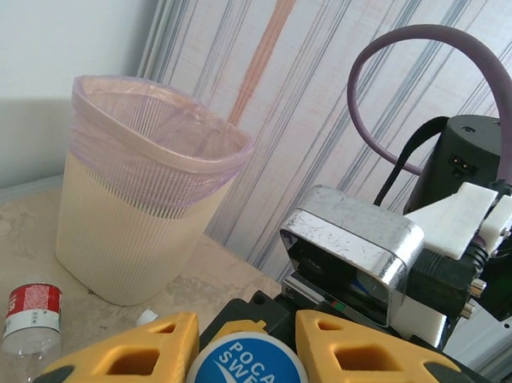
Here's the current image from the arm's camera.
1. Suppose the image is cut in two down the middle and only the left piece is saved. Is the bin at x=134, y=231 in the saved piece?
Yes
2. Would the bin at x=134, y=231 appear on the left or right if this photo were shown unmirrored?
Left
